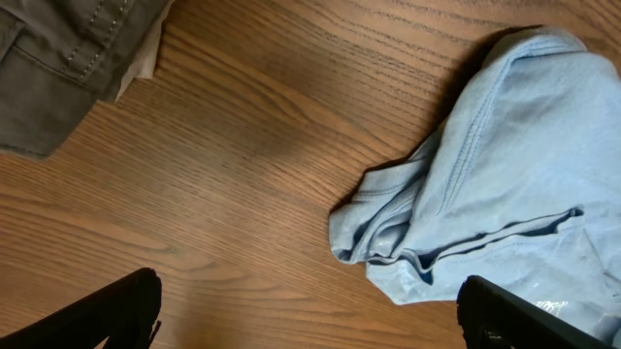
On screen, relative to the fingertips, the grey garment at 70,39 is higher.
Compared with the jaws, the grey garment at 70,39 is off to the left.
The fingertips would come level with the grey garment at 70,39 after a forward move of 0.06 m.
